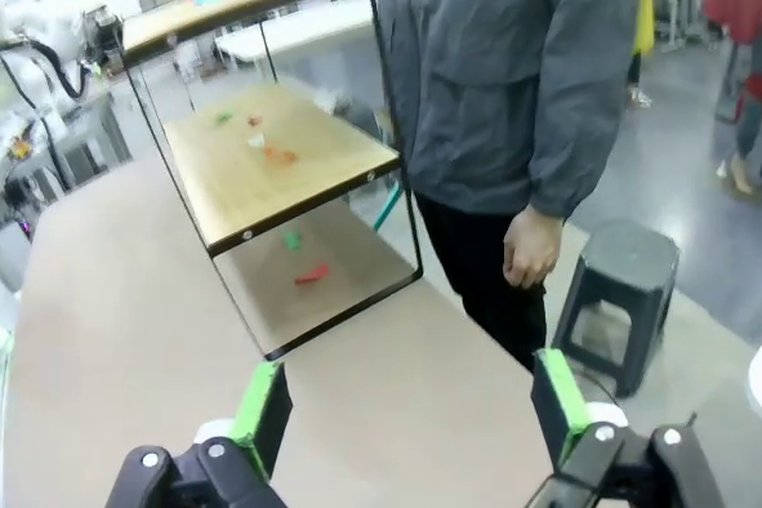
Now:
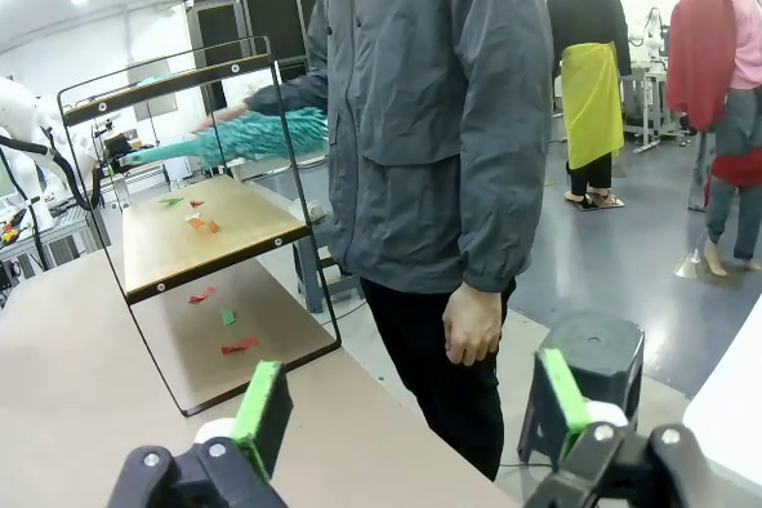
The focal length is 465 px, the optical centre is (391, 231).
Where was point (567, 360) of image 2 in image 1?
[608, 270]
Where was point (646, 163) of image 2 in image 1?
[672, 62]
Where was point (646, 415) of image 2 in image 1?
[672, 328]
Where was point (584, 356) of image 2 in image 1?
[622, 268]
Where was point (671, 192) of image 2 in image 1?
[695, 96]
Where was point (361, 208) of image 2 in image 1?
[424, 124]
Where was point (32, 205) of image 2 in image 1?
[45, 116]
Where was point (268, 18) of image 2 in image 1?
out of view
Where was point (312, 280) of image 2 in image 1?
hidden
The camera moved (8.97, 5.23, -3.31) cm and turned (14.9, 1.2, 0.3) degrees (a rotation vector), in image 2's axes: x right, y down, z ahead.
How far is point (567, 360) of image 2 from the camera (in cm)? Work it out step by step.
Match in image 1: (608, 270)
Lens distortion: too large to triangulate
Depth by eye ≈ 108.0 cm
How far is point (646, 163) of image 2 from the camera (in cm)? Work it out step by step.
Match in image 1: (672, 62)
Lens distortion: too large to triangulate
Depth by eye ≈ 361.0 cm
